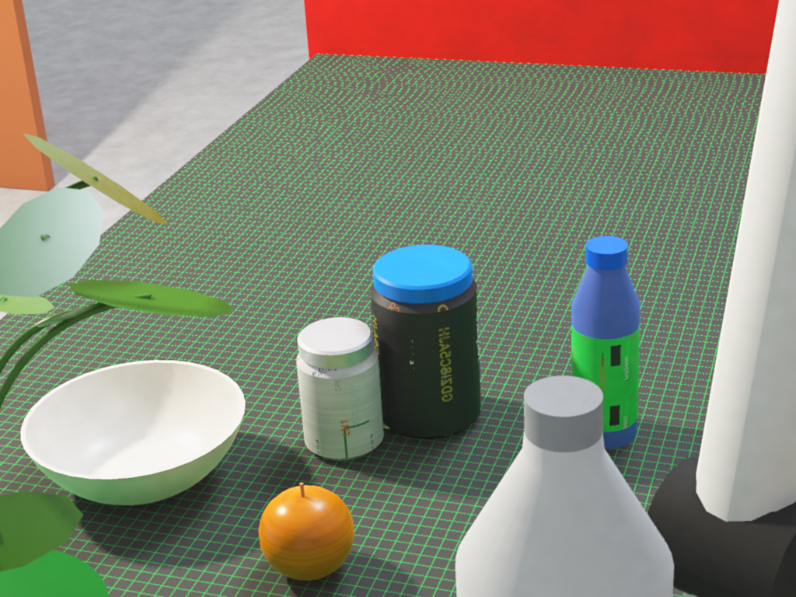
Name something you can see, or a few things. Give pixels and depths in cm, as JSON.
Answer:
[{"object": "bowl", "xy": [134, 430], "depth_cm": 110.3}]

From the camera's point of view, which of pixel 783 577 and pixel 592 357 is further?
pixel 592 357

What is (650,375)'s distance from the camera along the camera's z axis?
1.154 m

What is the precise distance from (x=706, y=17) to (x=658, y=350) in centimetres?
74.7

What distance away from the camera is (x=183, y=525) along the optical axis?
1.005 meters

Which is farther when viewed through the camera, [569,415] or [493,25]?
[493,25]

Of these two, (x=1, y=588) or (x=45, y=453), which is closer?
(x=1, y=588)

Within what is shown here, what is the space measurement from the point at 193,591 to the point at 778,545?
39.9 centimetres

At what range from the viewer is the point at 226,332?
49.65 inches

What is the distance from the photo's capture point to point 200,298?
0.663 metres

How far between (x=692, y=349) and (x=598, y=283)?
21.2 centimetres

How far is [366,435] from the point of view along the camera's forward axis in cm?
105.7

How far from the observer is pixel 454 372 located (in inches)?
41.70

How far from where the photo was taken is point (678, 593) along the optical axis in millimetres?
908

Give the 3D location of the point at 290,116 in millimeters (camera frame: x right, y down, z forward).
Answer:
(-134, -228, 1763)

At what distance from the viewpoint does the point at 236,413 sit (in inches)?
41.61

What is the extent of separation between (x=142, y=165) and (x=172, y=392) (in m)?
2.332

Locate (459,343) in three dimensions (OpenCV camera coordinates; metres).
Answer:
(0.046, 0.033, 1.052)
